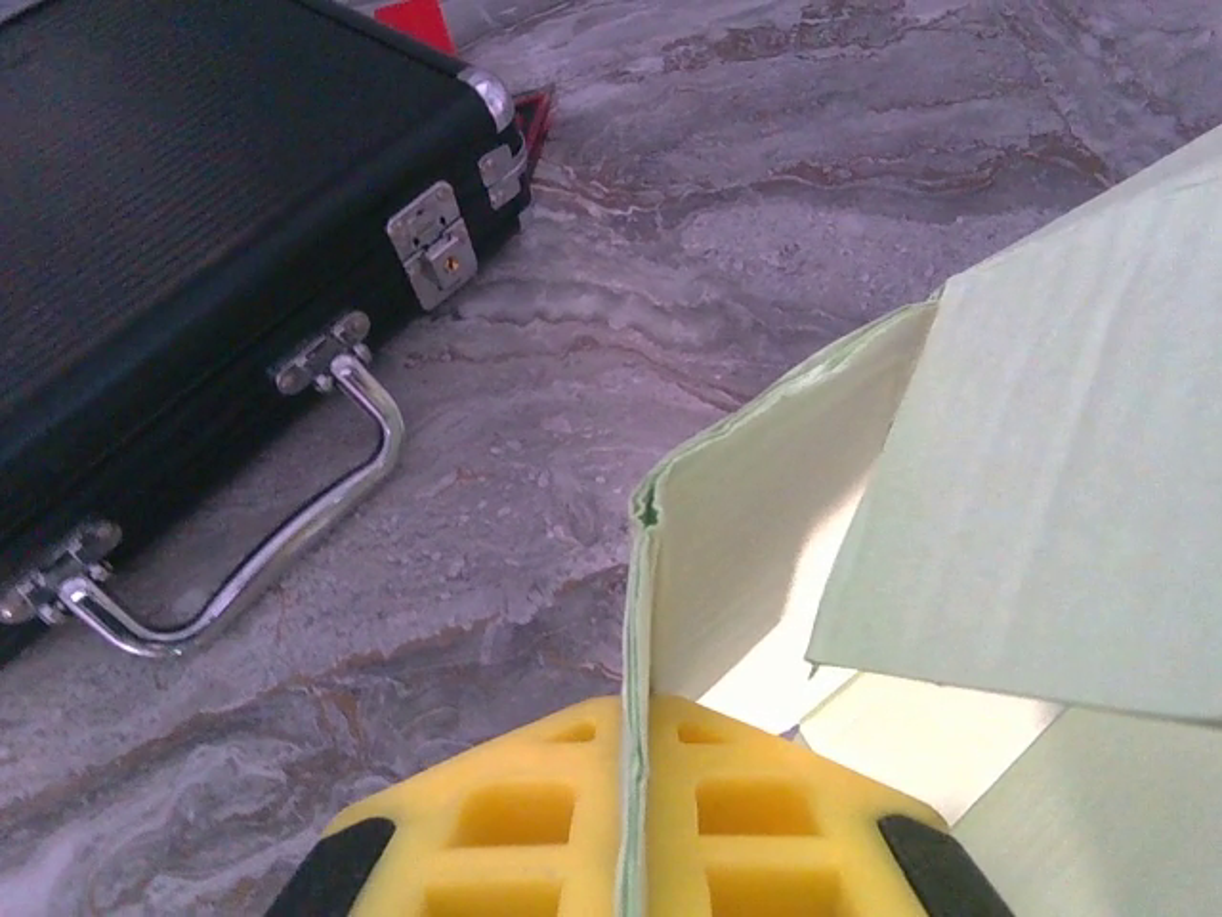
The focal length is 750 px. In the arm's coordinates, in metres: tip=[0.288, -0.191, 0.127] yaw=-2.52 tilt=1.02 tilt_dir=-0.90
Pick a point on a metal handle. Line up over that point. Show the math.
Metal handle: at (79, 593)
Spot straight below the gripper: (666, 838)
Gap right in the picture ≈ -0.157 m
Gap up in the picture ≈ 0.057 m
Picture right, in the arm's axes = (cos(yaw), sin(yaw)) = (cos(-2.52), sin(-2.52)) = (-0.813, -0.582)
Picture up, in the arm's axes = (-sin(yaw), cos(yaw)) = (0.582, -0.813)
Move = gap right × picture right + gap up × picture up = -0.157 × (-0.813, -0.582) + 0.057 × (0.582, -0.813) = (0.161, 0.045) m
Goal = tip + move = (0.288, -0.191) + (0.161, 0.045) = (0.449, -0.146) m
Distance to move = √(0.161² + 0.045²) = 0.167 m
Already lined up (within 0.02 m)? 0.167 ≥ 0.02, so no
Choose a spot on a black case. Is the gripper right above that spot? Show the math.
Black case: at (210, 157)
Spot straight below the gripper: (666, 838)
Gap right in the picture ≈ -0.135 m
Gap up in the picture ≈ 0.184 m
Picture right, in the arm's axes = (cos(yaw), sin(yaw)) = (cos(-2.52), sin(-2.52)) = (-0.813, -0.582)
Picture up, in the arm's axes = (-sin(yaw), cos(yaw)) = (0.582, -0.813)
Move = gap right × picture right + gap up × picture up = -0.135 × (-0.813, -0.582) + 0.184 × (0.582, -0.813) = (0.217, -0.071) m
Goal = tip + move = (0.288, -0.191) + (0.217, -0.071) = (0.505, -0.262) m
Distance to move = √(0.217² + (-0.071)²) = 0.228 m
Lined up (within 0.02 m)? 0.228 ≥ 0.02, so no
